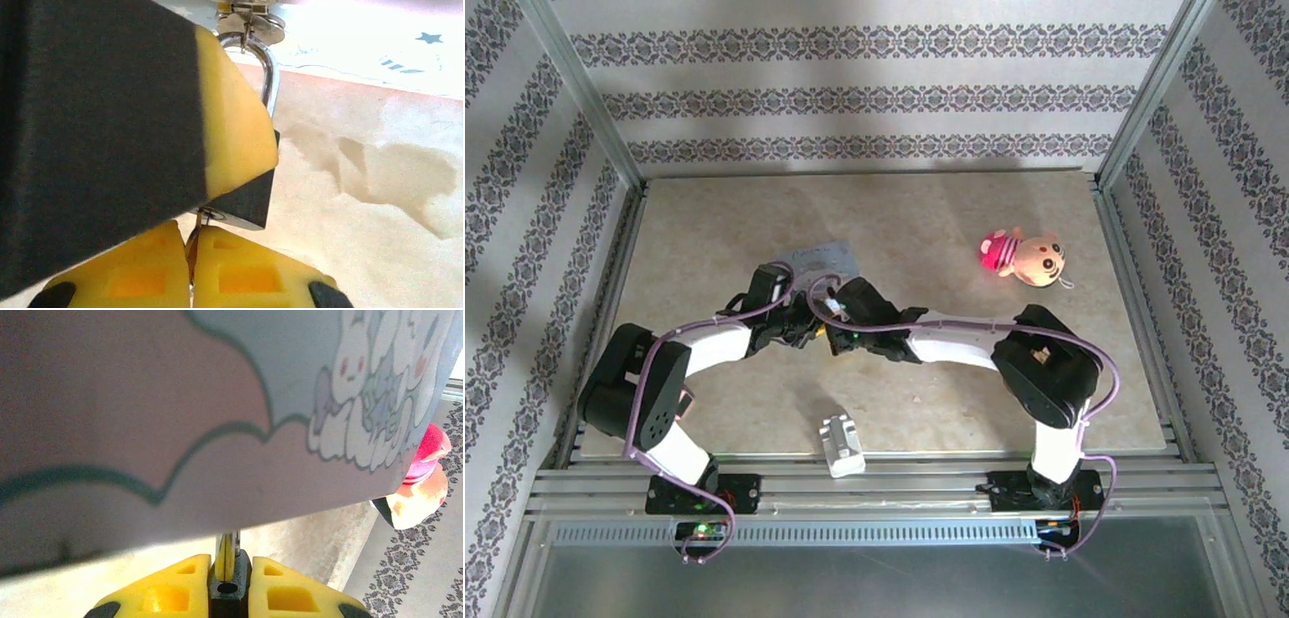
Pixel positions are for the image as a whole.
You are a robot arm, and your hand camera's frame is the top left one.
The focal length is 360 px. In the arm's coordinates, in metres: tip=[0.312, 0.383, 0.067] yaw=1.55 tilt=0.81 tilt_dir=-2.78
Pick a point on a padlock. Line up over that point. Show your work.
Padlock: pixel (249, 201)
Where the gripper would land: (188, 245)
Error right in the image ≈ 0.017 m
Error up in the image ≈ 0.010 m
Image right, in the arm's axes = (cos(yaw), sin(yaw)) = (cos(1.55), sin(1.55)) = (0.021, 1.000)
Image up, in the arm's axes = (-sin(yaw), cos(yaw)) = (-1.000, 0.021)
Move = error right * image right + error up * image up = 0.017 * (0.021, 1.000) + 0.010 * (-1.000, 0.021) = (-0.010, 0.017) m
Goal = tip + move = (0.312, 0.383) + (-0.010, 0.017) = (0.302, 0.400) m
Distance to move = sqrt((-0.010)^2 + 0.017^2) = 0.01972 m
Lined up already (within 0.02 m)? 0.01972 < 0.02, so yes
